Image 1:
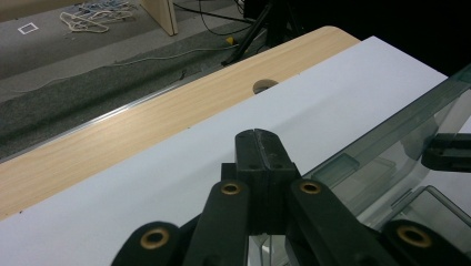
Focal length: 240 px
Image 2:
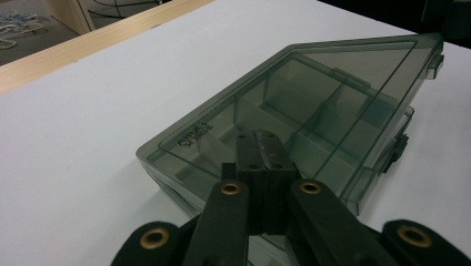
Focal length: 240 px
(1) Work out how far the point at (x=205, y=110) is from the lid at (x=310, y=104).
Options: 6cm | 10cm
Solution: 10cm
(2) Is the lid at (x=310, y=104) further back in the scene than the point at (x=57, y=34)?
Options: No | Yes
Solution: No
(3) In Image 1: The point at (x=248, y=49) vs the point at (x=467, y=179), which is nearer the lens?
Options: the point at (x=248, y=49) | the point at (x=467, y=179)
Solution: the point at (x=467, y=179)
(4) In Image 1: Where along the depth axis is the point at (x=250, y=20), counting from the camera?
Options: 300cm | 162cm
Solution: 162cm
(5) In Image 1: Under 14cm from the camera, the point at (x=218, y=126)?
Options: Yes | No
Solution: No
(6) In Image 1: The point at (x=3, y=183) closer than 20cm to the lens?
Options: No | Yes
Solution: No
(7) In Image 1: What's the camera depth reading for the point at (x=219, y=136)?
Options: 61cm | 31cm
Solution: 31cm
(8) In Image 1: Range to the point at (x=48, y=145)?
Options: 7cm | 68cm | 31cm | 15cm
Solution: 31cm
